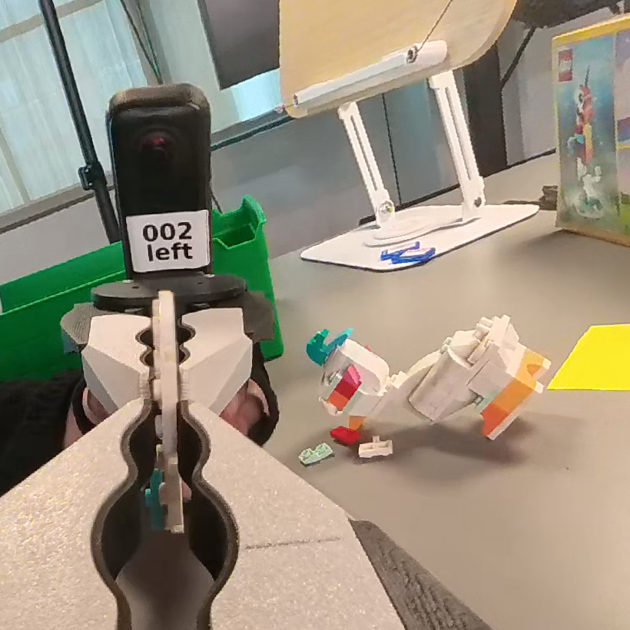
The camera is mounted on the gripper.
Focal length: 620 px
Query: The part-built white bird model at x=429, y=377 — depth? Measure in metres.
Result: 0.316 metres
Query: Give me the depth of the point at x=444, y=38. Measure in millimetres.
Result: 617 millimetres
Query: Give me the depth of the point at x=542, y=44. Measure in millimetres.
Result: 2901 millimetres
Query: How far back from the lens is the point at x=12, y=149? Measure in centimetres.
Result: 276.4 centimetres
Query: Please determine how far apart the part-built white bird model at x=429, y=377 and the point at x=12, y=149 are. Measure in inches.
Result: 115.1 inches
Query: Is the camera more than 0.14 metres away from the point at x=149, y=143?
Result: yes
